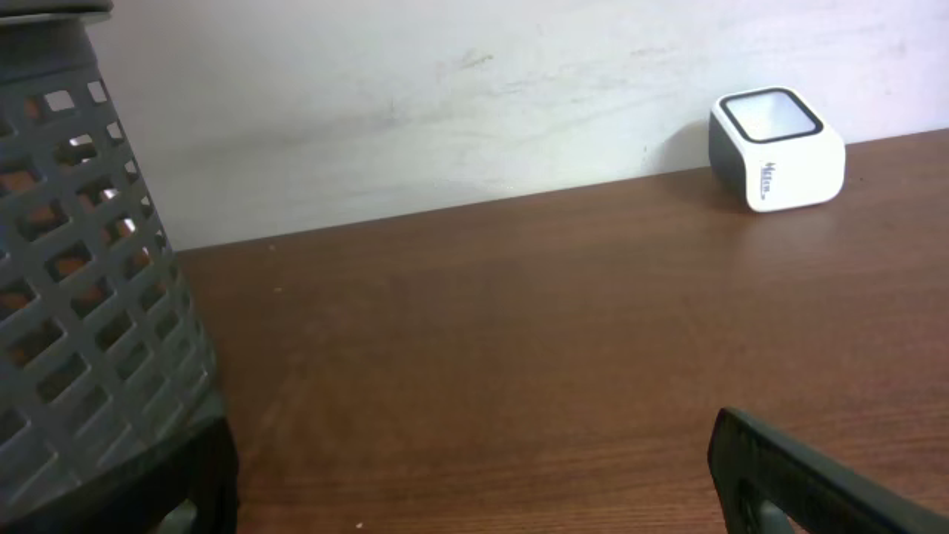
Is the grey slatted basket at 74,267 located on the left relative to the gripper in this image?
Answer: yes
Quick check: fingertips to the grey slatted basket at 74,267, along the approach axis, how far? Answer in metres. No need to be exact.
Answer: 0.16 m
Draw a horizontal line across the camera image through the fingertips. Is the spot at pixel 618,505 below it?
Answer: yes
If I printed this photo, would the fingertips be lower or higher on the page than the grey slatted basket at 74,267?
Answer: lower
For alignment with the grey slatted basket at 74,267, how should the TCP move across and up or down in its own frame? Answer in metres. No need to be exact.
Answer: 0.22 m left / 0.04 m down
